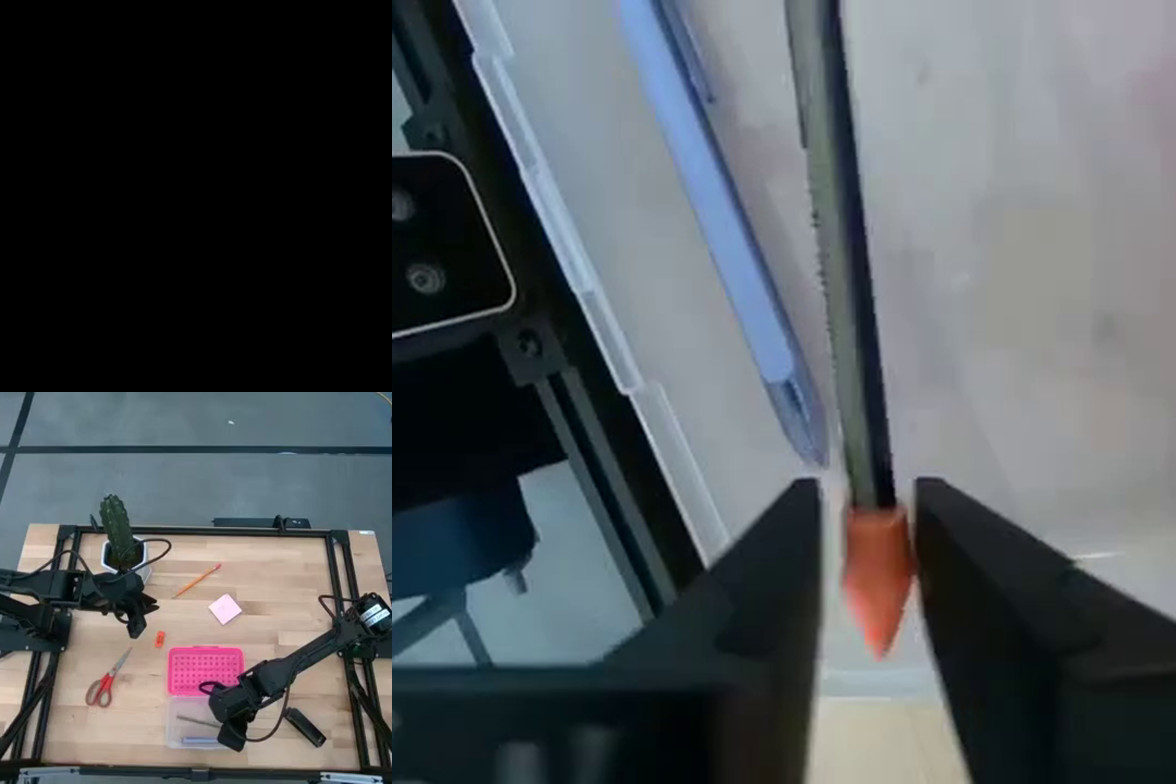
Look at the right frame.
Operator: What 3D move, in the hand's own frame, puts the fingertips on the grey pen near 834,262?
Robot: Left 0.3 inches, up 1.6 inches, back 0.4 inches
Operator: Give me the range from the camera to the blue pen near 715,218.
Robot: Roughly 6.2 inches
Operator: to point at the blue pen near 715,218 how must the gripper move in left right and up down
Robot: Left 1.3 inches, up 1.5 inches
